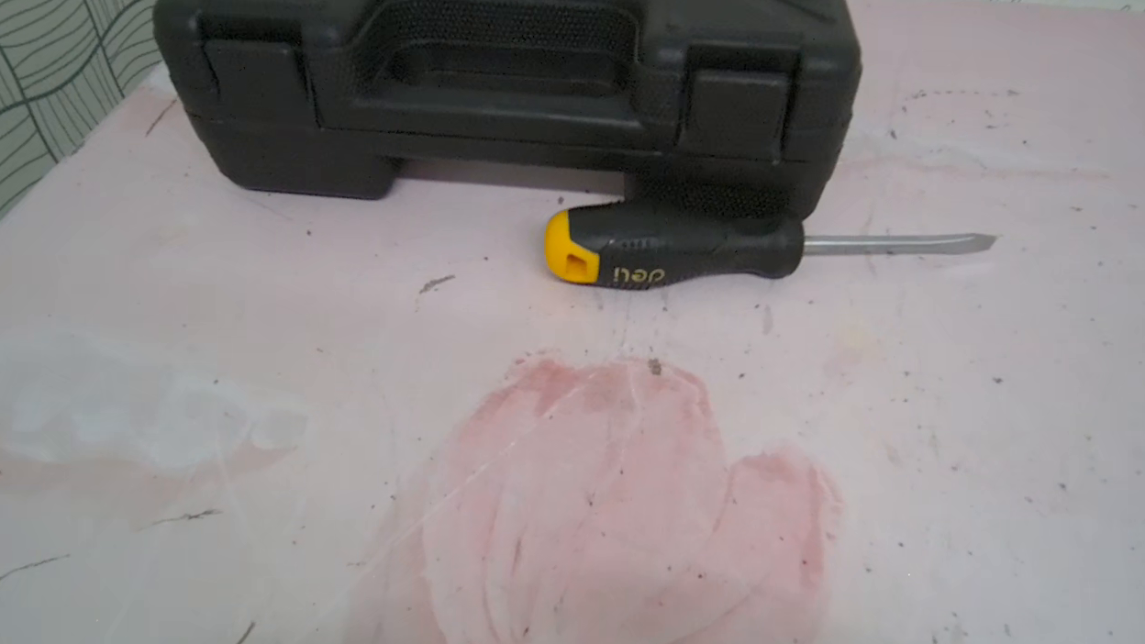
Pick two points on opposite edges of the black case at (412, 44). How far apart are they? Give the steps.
Actual span ≈ 22.1 cm
Edges: (159, 44), (857, 44)
Span in pixels = 857 - 159 = 698 px
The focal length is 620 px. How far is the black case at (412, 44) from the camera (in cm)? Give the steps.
Depth = focal length * actual span / span in pixels = 620 * 22.1 / 698 = 19.6 cm
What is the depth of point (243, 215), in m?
0.239
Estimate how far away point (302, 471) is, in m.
0.176
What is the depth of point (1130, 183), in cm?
25.3
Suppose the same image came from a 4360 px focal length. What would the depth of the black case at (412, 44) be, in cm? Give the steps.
Depth = focal length * actual span / span in pixels = 4360 * 22.1 / 698 = 138.0 cm
